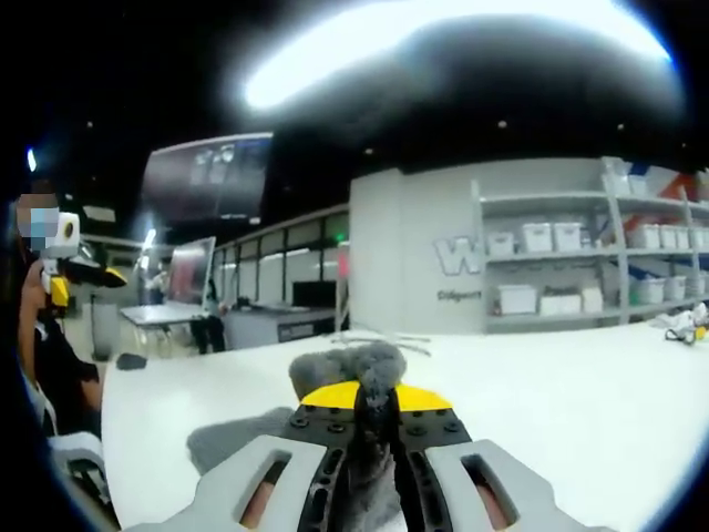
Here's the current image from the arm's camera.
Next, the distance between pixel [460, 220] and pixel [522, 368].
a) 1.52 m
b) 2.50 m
b) 2.50 m
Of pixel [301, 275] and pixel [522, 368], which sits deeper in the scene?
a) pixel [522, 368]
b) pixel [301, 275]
b) pixel [301, 275]
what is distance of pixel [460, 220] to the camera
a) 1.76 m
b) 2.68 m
b) 2.68 m
